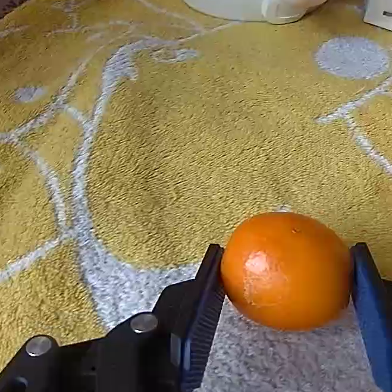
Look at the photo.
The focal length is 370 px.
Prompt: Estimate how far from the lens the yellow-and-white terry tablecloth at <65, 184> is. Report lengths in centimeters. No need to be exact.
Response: 17 cm

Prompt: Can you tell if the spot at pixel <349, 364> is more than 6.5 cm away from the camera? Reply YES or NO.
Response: YES

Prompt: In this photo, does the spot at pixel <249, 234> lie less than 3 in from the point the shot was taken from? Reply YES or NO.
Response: NO

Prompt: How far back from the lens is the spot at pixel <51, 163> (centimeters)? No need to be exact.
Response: 18 cm

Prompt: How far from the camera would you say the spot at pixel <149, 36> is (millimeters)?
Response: 239 mm

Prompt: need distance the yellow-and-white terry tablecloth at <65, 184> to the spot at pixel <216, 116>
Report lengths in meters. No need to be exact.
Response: 0.09 m

